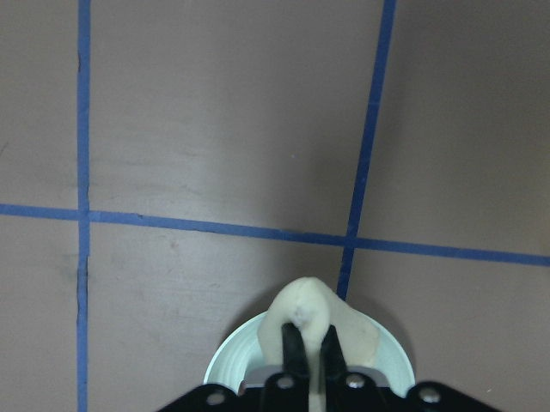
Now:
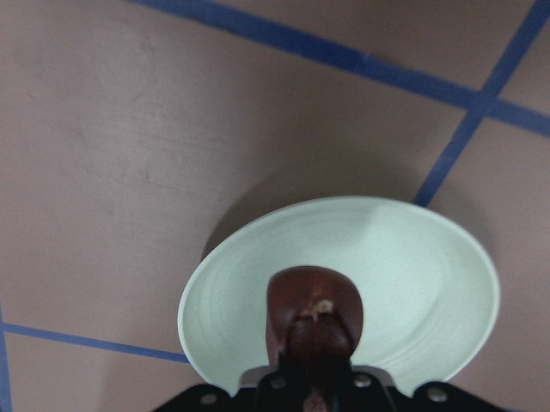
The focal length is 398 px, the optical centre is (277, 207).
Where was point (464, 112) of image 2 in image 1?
[342, 247]
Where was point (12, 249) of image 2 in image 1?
[99, 374]
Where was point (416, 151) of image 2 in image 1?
[324, 273]
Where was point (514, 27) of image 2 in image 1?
[348, 205]
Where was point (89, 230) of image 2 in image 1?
[146, 353]
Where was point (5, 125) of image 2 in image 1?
[102, 296]
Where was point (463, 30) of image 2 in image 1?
[324, 211]
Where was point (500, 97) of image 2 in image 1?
[358, 237]
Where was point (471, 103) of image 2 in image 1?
[344, 243]
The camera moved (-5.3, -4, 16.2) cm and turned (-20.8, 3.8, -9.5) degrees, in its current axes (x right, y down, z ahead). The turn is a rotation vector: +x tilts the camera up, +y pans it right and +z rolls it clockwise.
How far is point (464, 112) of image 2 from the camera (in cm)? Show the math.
In image 1: (342, 247)
Lens distortion: small
Corrected for the turn = (342, 247) rotated by (20.8, -3.8, 9.5) degrees = (321, 109)
Disparity in x = 321 - 464 = -143 px
Pixels from centre = 321 - 277 = 44 px
Depth = (focal length × move right - pixels from centre × move ahead) / disparity = (398 × (-5.3) - 44 × 16.2) / (-143) = (-2109.4 - 712.8) / (-143) = -2822.2 / (-143) = 19.7 cm
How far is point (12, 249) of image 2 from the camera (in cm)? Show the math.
In image 1: (99, 374)
Lens distortion: small
Corrected for the turn = (99, 374) rotated by (20.8, -3.8, 9.5) degrees = (67, 192)
Disparity in y = 192 - 249 = -57 px
Pixels from centre = 192 - 207 = -15 px
Depth = (focal length × move down - pixels from centre × move ahead) / disparity = (398 × (-4) - (-15) × 16.2) / (-57) = (-1592 - (-243)) / (-57) = -1349 / (-57) = 23.7 cm
